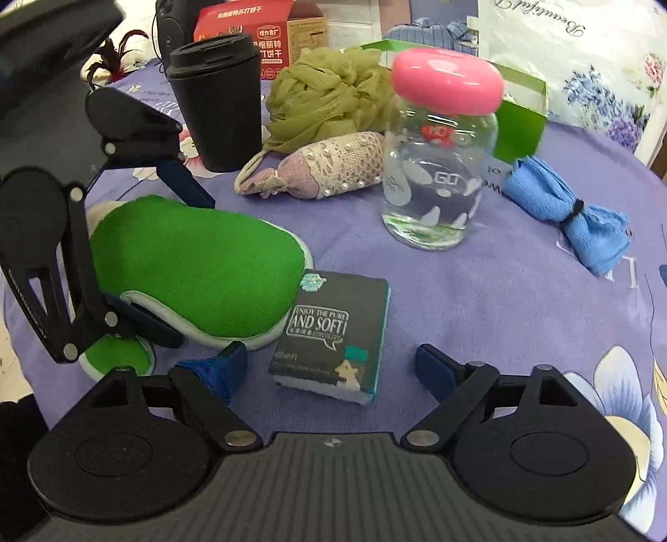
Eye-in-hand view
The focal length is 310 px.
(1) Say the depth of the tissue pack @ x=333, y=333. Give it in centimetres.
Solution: That's 13.5 centimetres.
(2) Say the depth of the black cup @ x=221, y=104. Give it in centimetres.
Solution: That's 21.8 centimetres.
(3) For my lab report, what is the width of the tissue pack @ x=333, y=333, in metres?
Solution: About 0.045 metres across.
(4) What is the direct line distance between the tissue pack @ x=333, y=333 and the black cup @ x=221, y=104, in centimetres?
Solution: Approximately 20.7 centimetres.
